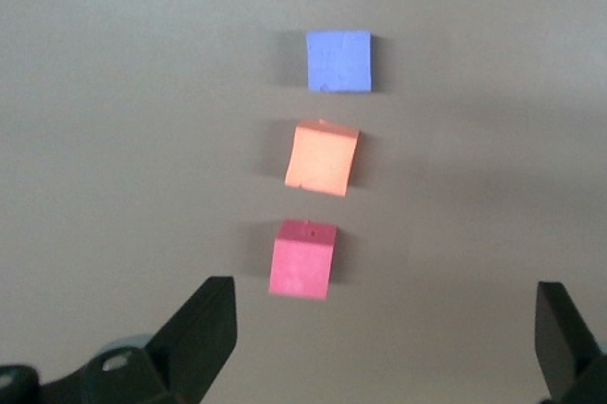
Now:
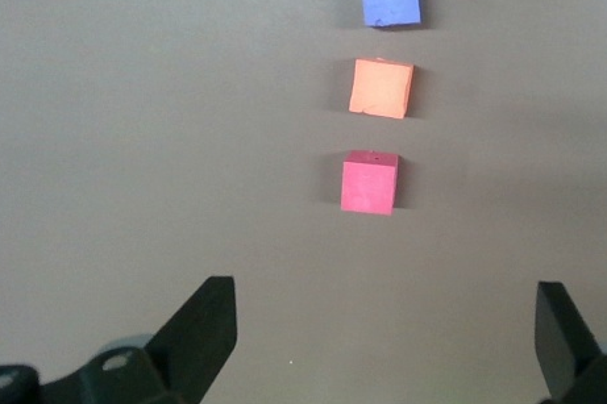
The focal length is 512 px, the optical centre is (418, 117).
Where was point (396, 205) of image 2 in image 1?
[333, 283]
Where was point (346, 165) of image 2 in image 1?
[278, 242]
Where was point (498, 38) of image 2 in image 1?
[452, 106]
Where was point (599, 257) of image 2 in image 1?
hidden
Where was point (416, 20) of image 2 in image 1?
[366, 87]
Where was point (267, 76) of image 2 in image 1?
[191, 134]
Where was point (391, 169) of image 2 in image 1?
[328, 248]
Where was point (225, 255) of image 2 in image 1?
[129, 335]
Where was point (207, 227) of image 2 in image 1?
[108, 301]
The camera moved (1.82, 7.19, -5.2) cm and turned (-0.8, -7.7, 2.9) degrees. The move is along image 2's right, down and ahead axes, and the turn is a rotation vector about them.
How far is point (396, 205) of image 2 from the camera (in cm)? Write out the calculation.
Same point in image 1: (333, 283)
Lens distortion: small
Without the rotation = (333, 283) rotated by (0.8, 7.7, -2.9) degrees = (411, 275)
Shift in y = 275 - 205 = 70 px
Pixels from centre = 275 - 117 = 158 px
Depth = (focal length * move down - pixels from centre * move ahead) / shift = (512 * 7.19 - 158 * (-5.2)) / 70 = (3681.28 - (-821.6)) / 70 = 4502.88 / 70 = 64.3 cm
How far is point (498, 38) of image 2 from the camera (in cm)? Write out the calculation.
Same point in image 1: (452, 106)
Lens distortion: small
Without the rotation = (452, 106) rotated by (0.8, 7.7, -2.9) degrees = (521, 95)
Shift in y = 95 - 38 = 57 px
Pixels from centre = 95 - 117 = -22 px
Depth = (focal length * move down - pixels from centre * move ahead) / shift = (512 * 7.19 - (-22) * (-5.2)) / 57 = (3681.28 - 114.4) / 57 = 3566.88 / 57 = 62.6 cm
